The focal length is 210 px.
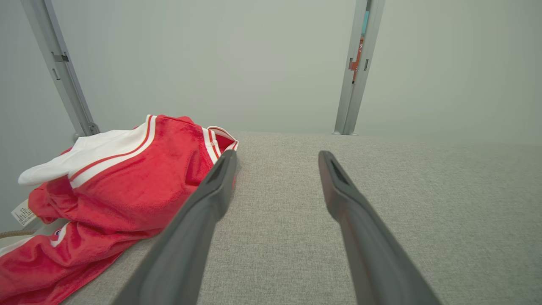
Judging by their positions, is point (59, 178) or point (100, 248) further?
point (59, 178)

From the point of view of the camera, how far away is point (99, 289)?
183mm

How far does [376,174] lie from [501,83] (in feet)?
2.410

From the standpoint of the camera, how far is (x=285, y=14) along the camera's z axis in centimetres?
61.1

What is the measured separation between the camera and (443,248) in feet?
0.709

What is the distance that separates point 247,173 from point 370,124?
0.607 m

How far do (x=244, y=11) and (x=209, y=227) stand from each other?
2.283 feet

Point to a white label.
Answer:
(23, 212)

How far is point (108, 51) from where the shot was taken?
691mm

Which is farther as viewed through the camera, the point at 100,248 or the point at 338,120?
the point at 338,120

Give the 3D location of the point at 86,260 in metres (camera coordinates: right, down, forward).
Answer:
(-0.170, 0.106, 0.182)

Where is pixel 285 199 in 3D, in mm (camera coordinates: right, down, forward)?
(20, 72, 278)

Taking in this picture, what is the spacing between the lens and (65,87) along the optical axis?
0.684 meters

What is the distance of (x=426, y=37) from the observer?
61.1 centimetres

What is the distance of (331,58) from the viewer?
0.661m

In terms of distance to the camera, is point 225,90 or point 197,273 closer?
point 197,273

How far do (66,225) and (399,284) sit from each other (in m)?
0.319

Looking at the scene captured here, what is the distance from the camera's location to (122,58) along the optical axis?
2.299ft

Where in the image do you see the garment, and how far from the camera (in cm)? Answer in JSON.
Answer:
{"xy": [110, 199], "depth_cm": 19.7}
